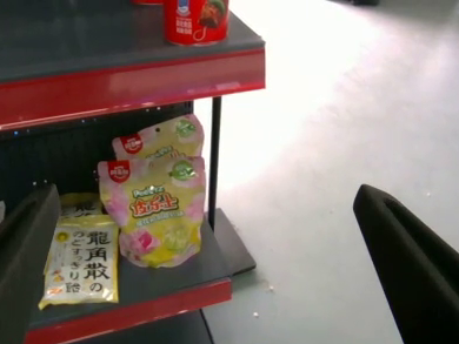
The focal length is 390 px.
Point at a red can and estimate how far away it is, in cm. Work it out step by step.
Pixel: (208, 25)
Edges: (165, 22), (227, 22)
Size in the image = 227 − 165 = 62 px
True size ≈ 6.1 cm
Depth = focal length × true size / size in the image = 390 × 6.1 / 62 = 38.4 cm
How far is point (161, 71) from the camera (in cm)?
37.2
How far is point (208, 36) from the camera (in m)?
0.38
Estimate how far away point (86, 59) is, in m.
0.37
